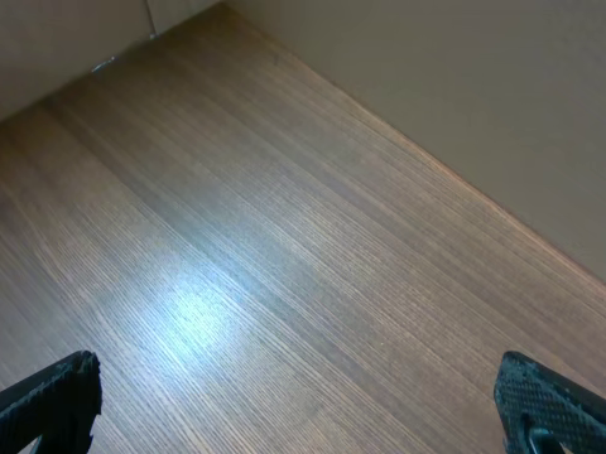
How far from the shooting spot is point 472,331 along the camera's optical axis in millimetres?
383

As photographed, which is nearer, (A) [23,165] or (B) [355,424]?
(B) [355,424]

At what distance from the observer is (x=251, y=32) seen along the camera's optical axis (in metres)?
0.570

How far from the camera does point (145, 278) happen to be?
0.396 metres

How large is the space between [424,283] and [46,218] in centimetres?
39.3

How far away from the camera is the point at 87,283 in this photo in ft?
1.284

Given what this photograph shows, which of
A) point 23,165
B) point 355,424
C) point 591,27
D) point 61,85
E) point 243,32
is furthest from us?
point 243,32

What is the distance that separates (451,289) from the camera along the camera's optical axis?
1.320 feet

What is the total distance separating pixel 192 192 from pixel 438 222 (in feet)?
0.873

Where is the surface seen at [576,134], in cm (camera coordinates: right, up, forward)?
(22.4, 7.6, 33.4)

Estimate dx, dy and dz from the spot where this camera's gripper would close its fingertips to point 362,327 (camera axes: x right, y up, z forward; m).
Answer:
(0.057, -0.059, 0.286)

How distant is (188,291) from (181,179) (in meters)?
0.131

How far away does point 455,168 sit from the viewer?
0.461 metres

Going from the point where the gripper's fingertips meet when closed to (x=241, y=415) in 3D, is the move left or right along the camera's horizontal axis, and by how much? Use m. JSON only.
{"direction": "left", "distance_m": 0.050}

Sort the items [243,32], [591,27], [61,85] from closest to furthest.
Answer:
[591,27] → [61,85] → [243,32]

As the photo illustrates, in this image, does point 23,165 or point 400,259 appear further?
point 23,165

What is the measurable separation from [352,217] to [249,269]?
0.400 feet

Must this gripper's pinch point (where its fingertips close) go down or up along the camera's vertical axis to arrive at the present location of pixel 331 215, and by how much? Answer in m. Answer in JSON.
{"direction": "up", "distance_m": 0.047}

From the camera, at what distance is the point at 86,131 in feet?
1.568

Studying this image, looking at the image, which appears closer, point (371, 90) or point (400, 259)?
point (400, 259)

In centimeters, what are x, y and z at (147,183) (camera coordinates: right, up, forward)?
(-17.0, 4.8, 44.7)

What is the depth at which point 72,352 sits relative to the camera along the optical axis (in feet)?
1.184

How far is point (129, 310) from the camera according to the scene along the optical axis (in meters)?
0.380

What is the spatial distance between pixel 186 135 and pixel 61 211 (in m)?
0.157

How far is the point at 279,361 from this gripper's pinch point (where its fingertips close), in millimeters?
282

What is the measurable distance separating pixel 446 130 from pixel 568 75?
0.444 ft

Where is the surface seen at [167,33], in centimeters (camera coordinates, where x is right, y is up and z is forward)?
(-18.8, 26.8, 56.4)
